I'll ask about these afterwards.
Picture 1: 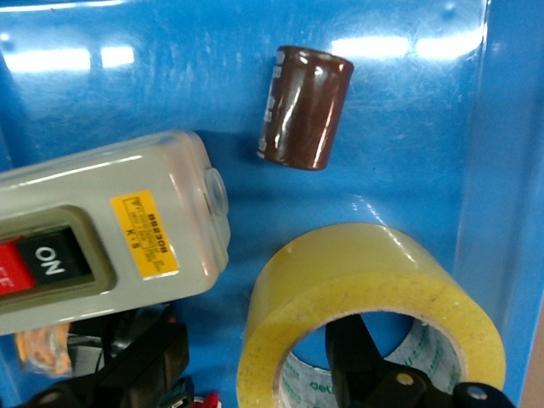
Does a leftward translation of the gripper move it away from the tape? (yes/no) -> yes
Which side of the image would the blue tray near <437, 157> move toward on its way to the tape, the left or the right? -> left
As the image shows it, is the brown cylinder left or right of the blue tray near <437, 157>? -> left
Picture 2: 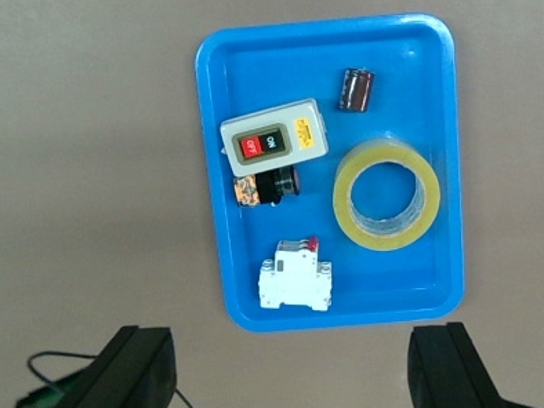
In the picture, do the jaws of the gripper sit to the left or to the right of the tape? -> left
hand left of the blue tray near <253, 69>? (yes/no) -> no
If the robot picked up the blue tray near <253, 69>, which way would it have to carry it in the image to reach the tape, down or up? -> down
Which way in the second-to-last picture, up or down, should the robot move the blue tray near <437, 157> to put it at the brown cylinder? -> up
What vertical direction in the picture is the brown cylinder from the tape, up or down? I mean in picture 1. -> up
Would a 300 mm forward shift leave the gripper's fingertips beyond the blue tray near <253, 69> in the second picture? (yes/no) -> no
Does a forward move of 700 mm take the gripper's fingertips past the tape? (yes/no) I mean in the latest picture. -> yes
